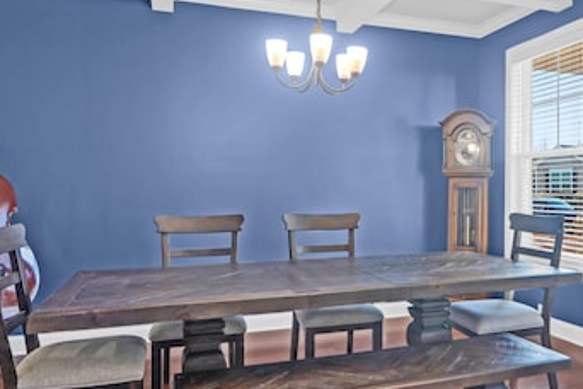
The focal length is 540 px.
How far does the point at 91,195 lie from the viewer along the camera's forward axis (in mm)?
4236

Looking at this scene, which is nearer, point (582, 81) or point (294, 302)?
point (294, 302)

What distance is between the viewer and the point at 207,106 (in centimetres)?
441

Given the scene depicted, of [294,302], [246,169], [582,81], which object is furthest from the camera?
[246,169]

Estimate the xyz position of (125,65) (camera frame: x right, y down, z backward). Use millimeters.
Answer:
(-1212, -967, -4281)

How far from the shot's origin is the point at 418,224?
4.83 m

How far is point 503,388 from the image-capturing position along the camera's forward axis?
2.15 m

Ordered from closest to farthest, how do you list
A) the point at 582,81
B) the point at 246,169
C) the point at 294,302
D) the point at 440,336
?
1. the point at 294,302
2. the point at 440,336
3. the point at 582,81
4. the point at 246,169

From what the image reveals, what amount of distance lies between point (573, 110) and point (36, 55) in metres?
3.97

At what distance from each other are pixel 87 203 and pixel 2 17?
1.40 meters

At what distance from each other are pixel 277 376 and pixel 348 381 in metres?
0.28

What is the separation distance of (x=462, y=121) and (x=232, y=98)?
1929 mm

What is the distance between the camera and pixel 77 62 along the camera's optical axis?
4.20 m

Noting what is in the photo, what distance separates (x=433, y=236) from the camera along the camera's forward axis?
4.85 metres

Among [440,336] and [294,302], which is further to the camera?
[440,336]

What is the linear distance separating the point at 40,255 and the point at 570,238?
3.91 meters

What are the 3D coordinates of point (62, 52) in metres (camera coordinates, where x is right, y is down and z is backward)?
(-1.61, -1.03, -4.18)

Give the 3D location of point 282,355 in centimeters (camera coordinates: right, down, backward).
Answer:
(-4, 110, -377)

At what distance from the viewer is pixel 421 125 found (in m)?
4.85

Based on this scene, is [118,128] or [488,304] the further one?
[118,128]

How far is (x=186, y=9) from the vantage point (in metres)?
4.37

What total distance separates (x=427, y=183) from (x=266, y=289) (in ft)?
9.65

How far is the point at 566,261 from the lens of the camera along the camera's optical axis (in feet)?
12.8
